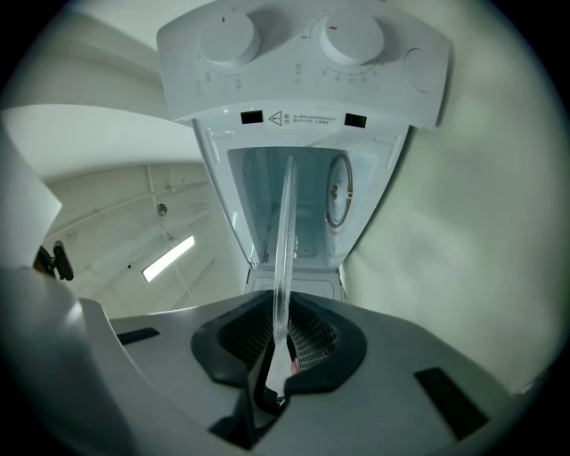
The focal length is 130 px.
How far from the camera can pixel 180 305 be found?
6.488 feet
